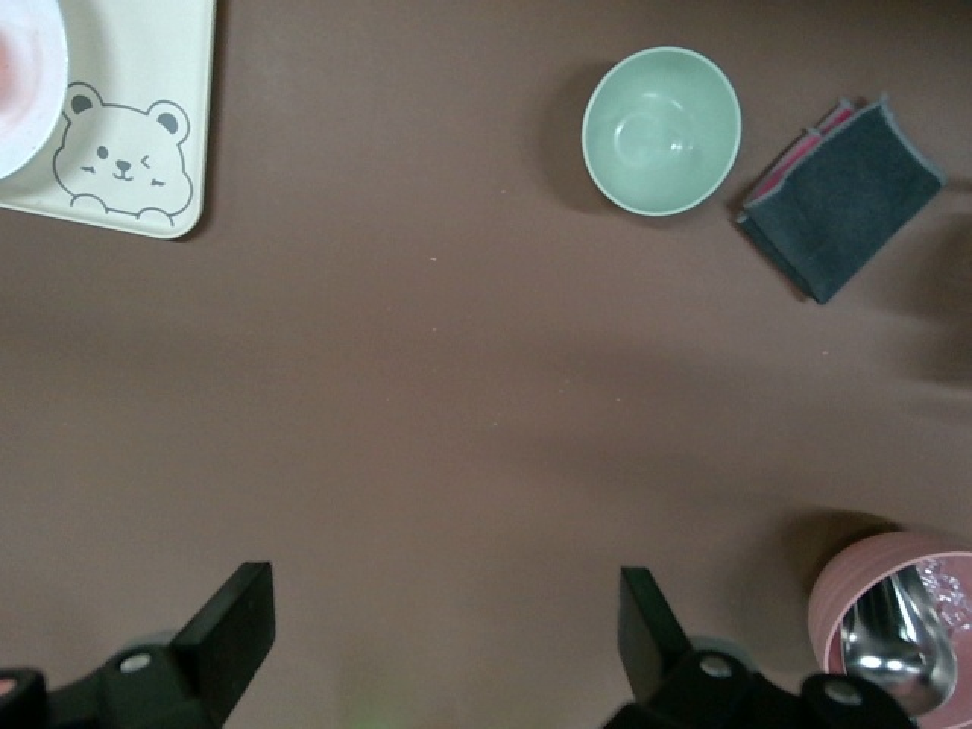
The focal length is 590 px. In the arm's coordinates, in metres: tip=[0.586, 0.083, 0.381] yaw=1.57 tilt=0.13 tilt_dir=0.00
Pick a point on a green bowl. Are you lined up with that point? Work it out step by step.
Green bowl: at (662, 120)
Where the gripper would land: (473, 328)
Gap right in the image ≈ 0.158 m
Gap up in the image ≈ 0.173 m
Image right, in the arm's axes = (cos(yaw), sin(yaw)) = (cos(1.57), sin(1.57)) = (0.001, 1.000)
Image up, in the arm's axes = (-sin(yaw), cos(yaw)) = (-1.000, 0.001)
Move = gap right × image right + gap up × image up = 0.158 × (0.001, 1.000) + 0.173 × (-1.000, 0.001) = (-0.173, 0.158) m
New position = tip + move = (0.586, 0.083) + (-0.173, 0.158) = (0.413, 0.241) m
Distance to move = √((-0.173)² + 0.158²) = 0.234 m
Lined up (within 0.02 m)? 0.234 ≥ 0.02, so no
